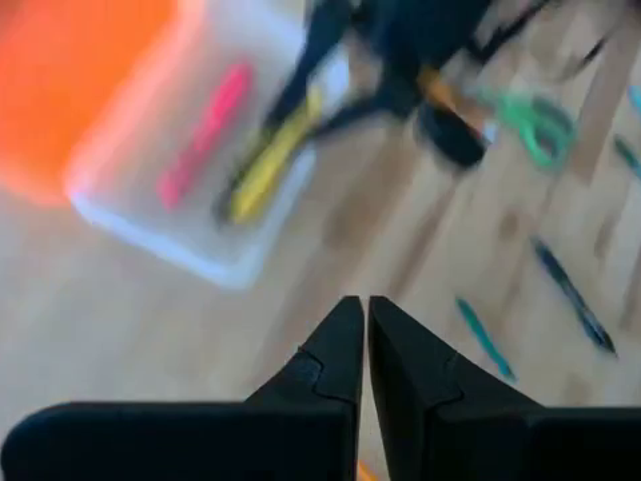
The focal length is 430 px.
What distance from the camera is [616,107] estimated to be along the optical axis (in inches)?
20.26

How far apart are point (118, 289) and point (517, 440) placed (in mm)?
322

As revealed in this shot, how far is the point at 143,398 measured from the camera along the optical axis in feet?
0.994

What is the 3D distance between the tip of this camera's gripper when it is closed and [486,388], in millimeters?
49

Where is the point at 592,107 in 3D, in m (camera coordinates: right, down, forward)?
(0.322, -0.158, 0.502)

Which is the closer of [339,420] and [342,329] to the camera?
[339,420]

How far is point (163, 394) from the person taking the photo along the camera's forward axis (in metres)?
0.307

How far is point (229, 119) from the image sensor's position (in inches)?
14.35

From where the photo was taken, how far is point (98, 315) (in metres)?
0.307

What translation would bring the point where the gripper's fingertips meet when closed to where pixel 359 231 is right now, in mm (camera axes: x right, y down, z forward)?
(22, -28, 271)

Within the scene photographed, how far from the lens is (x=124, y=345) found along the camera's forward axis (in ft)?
1.008

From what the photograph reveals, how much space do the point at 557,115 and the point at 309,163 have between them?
0.992 ft

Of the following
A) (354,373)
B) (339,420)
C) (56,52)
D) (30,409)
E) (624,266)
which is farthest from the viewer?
(624,266)

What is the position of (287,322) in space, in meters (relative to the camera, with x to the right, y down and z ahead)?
(-0.026, 0.065, 0.344)

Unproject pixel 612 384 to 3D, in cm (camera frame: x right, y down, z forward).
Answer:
(29.2, 14.4, 42.0)

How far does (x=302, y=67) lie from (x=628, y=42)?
51.8 cm

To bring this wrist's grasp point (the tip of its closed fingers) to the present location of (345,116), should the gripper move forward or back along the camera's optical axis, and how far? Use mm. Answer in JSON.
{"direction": "forward", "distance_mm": 174}

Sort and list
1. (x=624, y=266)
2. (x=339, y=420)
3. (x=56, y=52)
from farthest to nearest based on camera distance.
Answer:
(x=624, y=266) > (x=56, y=52) > (x=339, y=420)

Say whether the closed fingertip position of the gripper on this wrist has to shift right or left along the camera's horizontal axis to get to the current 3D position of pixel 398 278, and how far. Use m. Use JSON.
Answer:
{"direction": "right", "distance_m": 0.057}

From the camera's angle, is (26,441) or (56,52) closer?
(26,441)

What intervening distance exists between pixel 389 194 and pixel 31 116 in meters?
0.291

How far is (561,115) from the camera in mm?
482

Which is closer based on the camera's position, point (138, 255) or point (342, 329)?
point (342, 329)

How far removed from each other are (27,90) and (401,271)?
1.074 ft

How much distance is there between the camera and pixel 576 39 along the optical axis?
52.0cm

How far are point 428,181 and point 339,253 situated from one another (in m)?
0.118

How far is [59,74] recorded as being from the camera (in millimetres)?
335
